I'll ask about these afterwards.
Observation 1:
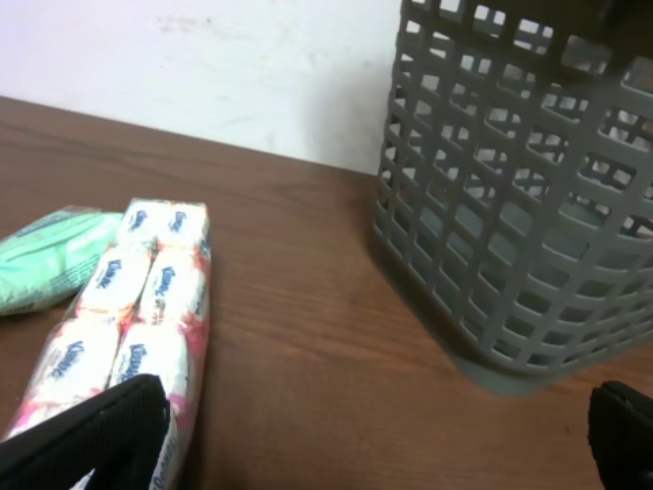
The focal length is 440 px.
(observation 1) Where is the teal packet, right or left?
left

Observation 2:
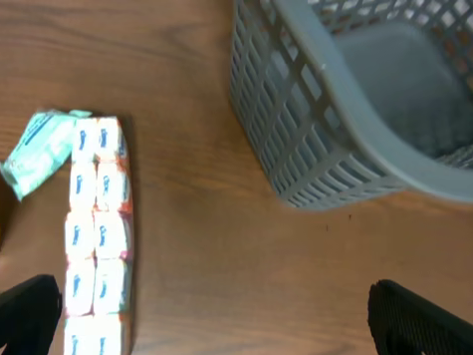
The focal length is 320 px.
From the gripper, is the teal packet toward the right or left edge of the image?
left

